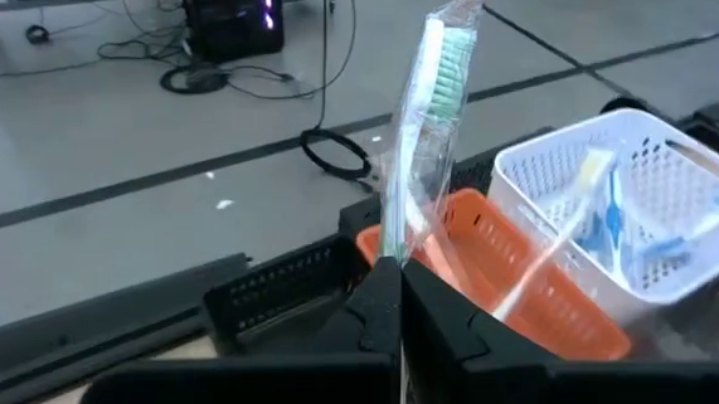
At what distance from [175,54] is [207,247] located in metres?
1.370

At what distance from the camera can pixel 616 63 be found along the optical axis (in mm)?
2489

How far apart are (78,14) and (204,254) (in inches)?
83.56

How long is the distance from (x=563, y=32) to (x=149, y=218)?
2.808m

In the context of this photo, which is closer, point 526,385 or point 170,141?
point 526,385

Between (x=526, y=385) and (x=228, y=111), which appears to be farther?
(x=228, y=111)

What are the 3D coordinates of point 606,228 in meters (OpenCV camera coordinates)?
(0.221, 0.024, 0.363)

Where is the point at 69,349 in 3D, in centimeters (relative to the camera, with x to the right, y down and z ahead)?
(-18.3, 9.3, 25.4)

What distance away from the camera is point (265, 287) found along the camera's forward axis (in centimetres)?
27.8

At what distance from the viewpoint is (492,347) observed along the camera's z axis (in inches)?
2.41

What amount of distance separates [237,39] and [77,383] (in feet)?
7.236

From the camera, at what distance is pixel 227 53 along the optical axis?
219.0cm

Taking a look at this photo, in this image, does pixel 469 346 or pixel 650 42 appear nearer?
pixel 469 346

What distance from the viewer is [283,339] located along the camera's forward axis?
28.5 centimetres

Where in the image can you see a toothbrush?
(428, 121)

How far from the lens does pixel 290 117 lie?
1877mm

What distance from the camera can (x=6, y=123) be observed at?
172.9 cm

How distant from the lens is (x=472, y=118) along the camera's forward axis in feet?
6.559
